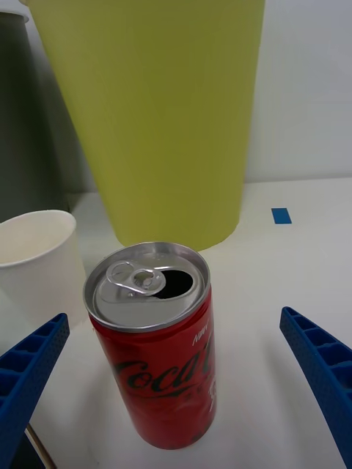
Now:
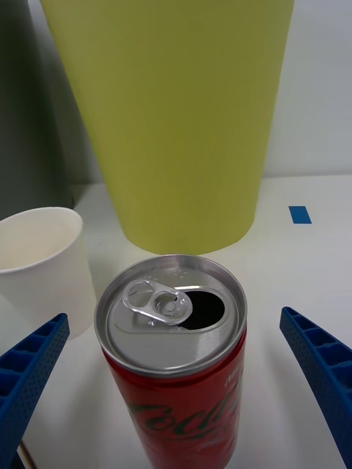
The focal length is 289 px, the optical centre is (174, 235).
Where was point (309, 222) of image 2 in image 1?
[290, 222]
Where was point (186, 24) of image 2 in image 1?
[164, 47]
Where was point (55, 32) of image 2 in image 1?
[50, 55]
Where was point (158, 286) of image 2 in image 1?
[138, 266]
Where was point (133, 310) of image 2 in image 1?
[116, 284]
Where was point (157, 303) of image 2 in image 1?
[136, 280]
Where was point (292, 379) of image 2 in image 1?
[269, 360]
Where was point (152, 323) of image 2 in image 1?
[131, 294]
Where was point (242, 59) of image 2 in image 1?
[216, 75]
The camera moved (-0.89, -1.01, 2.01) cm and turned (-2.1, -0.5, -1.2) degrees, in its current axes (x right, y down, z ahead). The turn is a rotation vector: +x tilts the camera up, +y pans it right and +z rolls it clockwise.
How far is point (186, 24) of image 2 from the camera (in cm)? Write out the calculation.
Match in image 1: (164, 47)
Lens distortion: small
Corrected for the turn = (164, 47) rotated by (2.1, 0.5, 1.2) degrees = (170, 31)
Disparity in x = 170 − 186 = -16 px
Pixels from centre = 170 − 174 = -4 px
Depth = (focal length × move right − pixels from centre × move ahead) / disparity = (289 × (-0.89) − (-4) × 2.01) / (-16) = (-257.21 − (-8.04)) / (-16) = -249.17 / (-16) = 15.6 cm
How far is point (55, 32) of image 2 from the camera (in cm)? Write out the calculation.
Match in image 1: (50, 55)
Lens distortion: small
Corrected for the turn = (50, 55) rotated by (2.1, 0.5, 1.2) degrees = (54, 38)
Disparity in y = 38 − 32 = 6 px, too small to triangulate
Depth by eye ≈ 19.8 cm
